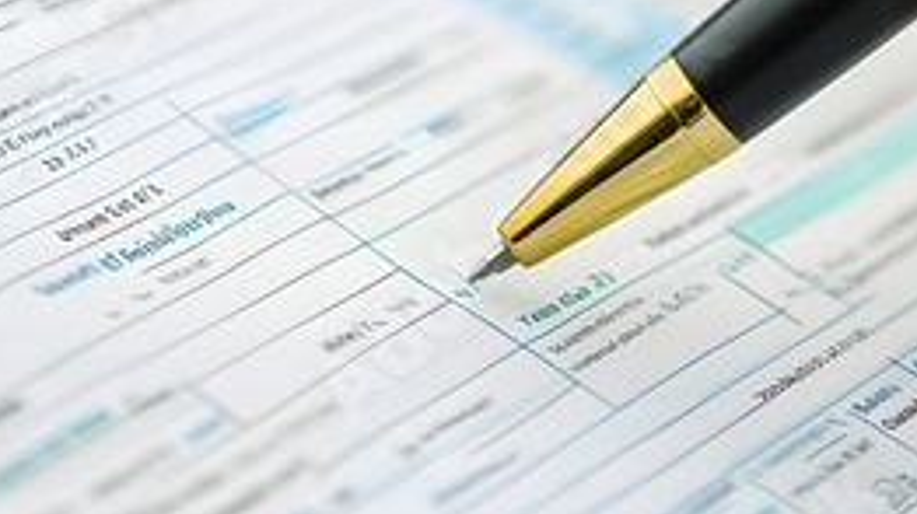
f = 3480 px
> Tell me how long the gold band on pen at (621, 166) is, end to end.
It's 2.1 centimeters long.
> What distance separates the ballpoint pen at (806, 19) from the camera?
Roughly 29.5 centimeters from the viewpoint.
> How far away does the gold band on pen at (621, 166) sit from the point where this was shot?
29.8 centimeters or so.
